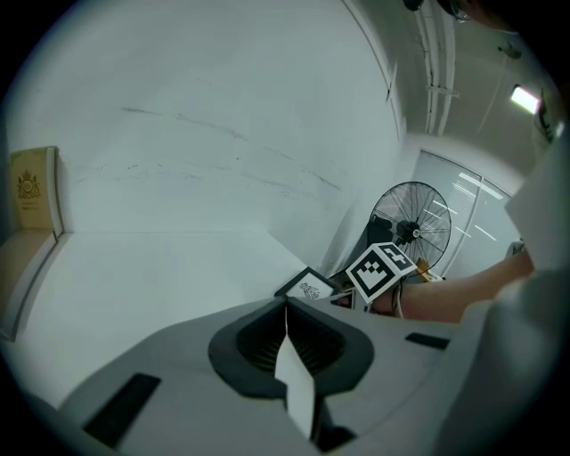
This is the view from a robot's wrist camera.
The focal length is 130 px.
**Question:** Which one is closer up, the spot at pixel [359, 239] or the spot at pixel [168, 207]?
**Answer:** the spot at pixel [168, 207]

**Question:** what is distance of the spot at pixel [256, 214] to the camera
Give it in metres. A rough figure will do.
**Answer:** 0.52 metres

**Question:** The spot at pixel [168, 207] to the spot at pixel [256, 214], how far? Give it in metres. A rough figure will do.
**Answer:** 0.31 metres

